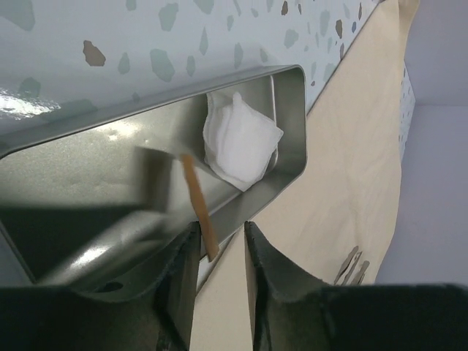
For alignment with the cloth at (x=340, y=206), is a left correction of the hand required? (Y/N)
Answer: N.
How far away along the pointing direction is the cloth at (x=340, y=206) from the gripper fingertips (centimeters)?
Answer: 16 centimeters.
